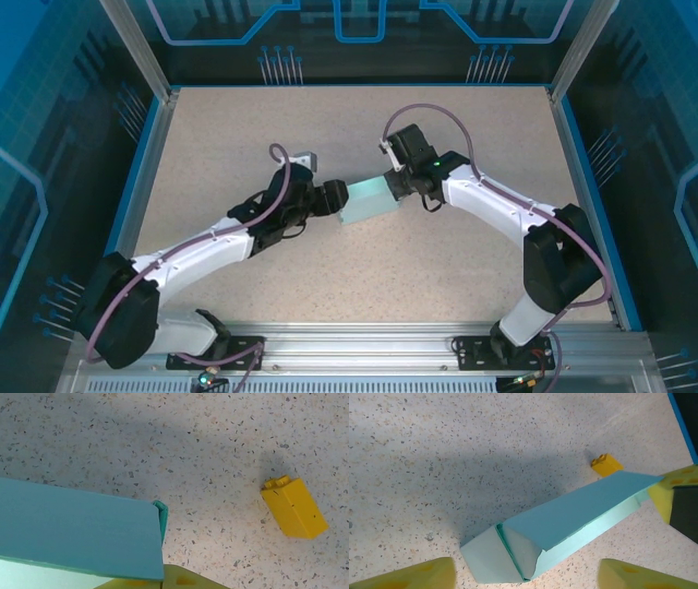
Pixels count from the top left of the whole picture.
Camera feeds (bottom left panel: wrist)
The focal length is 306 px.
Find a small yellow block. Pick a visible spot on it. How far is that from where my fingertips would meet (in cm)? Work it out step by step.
Where the fingertips would meet: pixel (161, 581), depth ≈ 9.3 cm
Small yellow block: pixel (294, 506), depth ≈ 19.6 cm
Forward = object depth − fingertip depth = 19.6 − 9.3 = 10.3 cm
Right of the fingertips ≈ 8.8 cm
Down from the fingertips ≈ -1.0 cm
Distance = √(forward² + right² + down²) = √(10.3² + 8.8² + (-1.0)²) = 13.6 cm
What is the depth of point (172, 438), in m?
0.224
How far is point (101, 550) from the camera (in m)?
0.088
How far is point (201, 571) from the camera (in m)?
0.213
